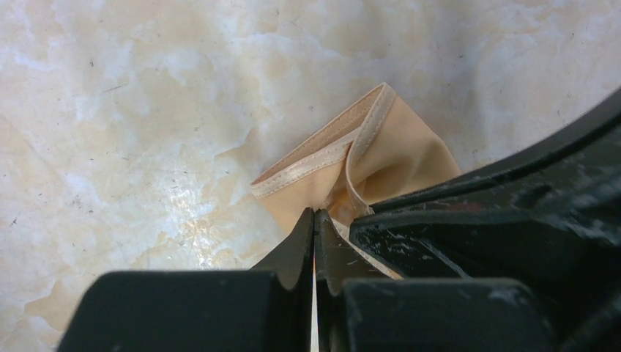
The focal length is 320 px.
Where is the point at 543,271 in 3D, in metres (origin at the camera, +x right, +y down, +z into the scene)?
(0.064, 0.027, 0.087)

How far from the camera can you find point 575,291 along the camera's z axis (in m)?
0.083

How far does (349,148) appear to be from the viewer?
0.477 feet

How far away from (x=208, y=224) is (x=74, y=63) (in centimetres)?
10.9

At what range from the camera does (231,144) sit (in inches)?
6.73

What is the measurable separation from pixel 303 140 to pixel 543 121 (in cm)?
13.0

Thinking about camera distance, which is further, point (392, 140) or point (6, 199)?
point (6, 199)

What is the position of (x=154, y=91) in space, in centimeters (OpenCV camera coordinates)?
(-8.5, -4.5, 16.6)

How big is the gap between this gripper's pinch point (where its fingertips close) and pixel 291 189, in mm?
18

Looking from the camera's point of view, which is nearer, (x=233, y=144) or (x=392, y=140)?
(x=392, y=140)

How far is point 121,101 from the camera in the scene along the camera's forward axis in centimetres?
16.7

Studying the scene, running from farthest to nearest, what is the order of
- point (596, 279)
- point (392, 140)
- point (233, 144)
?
point (233, 144)
point (392, 140)
point (596, 279)

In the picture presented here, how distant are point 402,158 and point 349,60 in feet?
0.189

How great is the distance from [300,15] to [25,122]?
0.157 metres

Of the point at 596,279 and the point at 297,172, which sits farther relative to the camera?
the point at 297,172

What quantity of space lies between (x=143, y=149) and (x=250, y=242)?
7.7 cm

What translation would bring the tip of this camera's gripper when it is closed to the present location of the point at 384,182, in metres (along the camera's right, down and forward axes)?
(0.034, -0.016, 0.008)

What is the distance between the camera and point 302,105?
0.549 feet

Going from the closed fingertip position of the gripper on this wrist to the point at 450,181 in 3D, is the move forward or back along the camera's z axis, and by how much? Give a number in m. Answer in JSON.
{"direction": "back", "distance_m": 0.031}

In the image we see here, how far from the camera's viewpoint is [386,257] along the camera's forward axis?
0.131 meters

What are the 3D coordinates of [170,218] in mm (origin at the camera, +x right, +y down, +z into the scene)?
(-82, 24, 178)

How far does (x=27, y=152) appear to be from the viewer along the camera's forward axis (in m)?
0.171

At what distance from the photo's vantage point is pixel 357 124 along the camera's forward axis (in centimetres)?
15.4

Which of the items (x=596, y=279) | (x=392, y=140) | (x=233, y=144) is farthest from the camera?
(x=233, y=144)

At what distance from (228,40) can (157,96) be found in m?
0.048

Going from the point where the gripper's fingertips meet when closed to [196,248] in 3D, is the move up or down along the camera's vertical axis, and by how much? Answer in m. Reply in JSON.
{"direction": "down", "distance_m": 0.022}

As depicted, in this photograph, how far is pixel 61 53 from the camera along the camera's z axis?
162 mm
